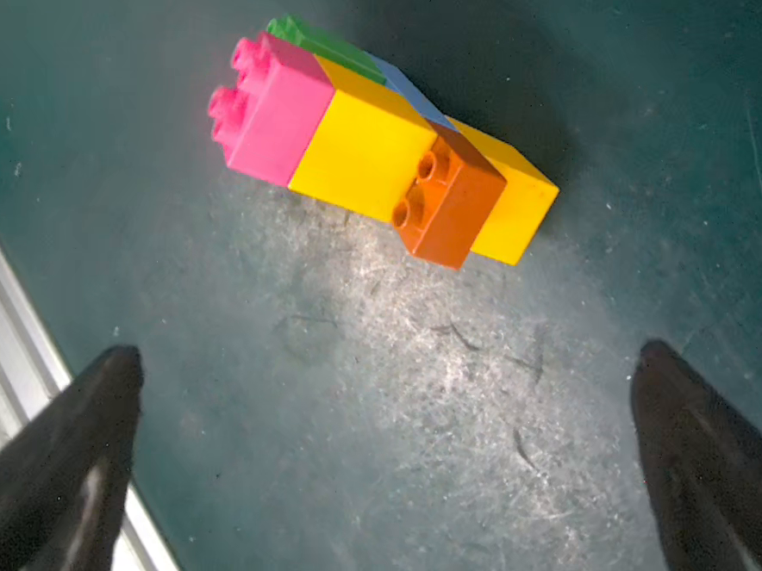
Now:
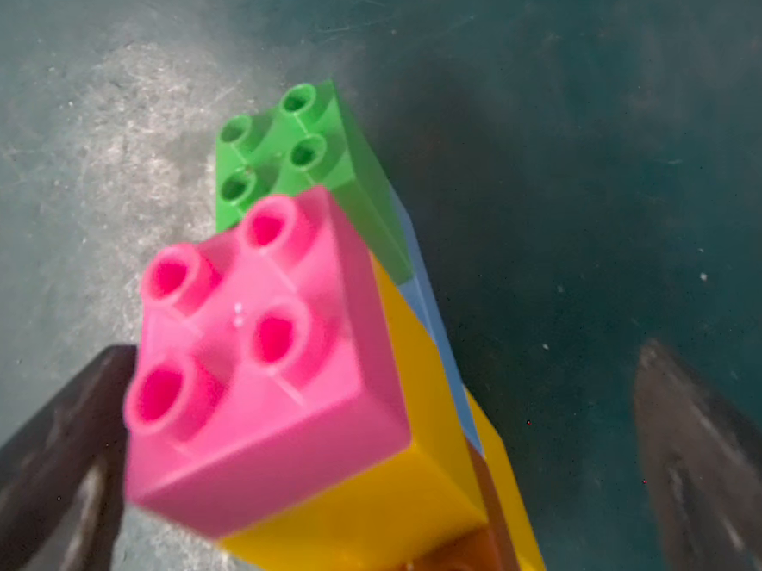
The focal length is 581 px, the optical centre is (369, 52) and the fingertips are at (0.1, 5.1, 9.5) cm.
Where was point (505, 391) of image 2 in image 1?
[500, 117]
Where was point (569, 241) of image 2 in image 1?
[489, 11]
